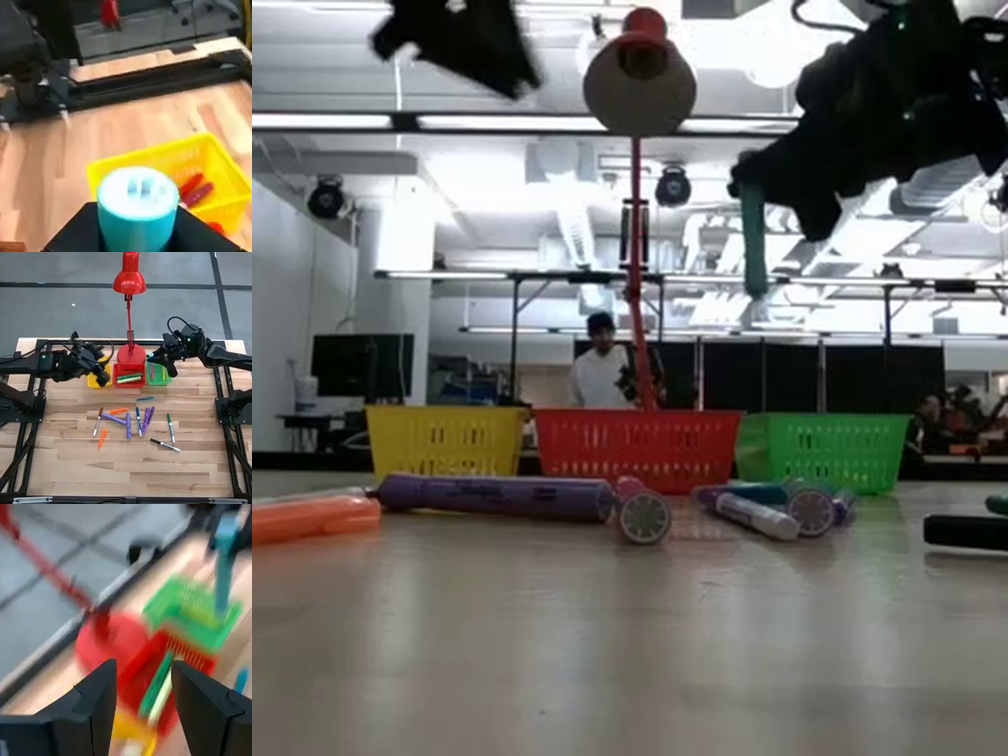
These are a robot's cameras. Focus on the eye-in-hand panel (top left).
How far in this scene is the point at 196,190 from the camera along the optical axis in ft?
1.399

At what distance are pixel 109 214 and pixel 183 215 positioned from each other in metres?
0.023

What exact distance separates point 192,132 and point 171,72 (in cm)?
17.6

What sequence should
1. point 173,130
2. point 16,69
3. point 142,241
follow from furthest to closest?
1. point 16,69
2. point 173,130
3. point 142,241

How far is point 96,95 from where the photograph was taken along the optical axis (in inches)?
25.80

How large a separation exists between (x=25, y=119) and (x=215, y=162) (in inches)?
13.88

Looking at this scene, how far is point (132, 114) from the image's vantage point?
0.609 metres

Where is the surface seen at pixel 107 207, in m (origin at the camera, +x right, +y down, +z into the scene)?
(-0.004, 0.018, 0.080)

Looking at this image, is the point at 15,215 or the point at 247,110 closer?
the point at 15,215

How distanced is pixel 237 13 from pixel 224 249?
334.4 cm

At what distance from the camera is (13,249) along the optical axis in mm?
397

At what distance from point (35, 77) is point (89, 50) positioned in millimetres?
2565

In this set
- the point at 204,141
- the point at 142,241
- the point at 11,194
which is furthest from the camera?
the point at 11,194

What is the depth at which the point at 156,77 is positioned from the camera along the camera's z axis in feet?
2.222

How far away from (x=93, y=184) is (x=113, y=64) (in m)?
0.424

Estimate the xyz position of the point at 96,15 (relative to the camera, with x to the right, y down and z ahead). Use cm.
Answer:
(-27.9, -102.0, 343.8)

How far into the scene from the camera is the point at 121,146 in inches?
21.20

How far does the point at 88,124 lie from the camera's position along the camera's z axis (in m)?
0.603

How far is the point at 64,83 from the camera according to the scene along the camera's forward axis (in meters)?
0.667

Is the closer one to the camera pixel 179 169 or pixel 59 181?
pixel 179 169

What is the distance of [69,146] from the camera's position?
1.832 ft

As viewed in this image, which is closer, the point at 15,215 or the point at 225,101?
the point at 15,215

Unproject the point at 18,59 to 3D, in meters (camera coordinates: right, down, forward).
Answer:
(-0.170, -0.105, 0.572)
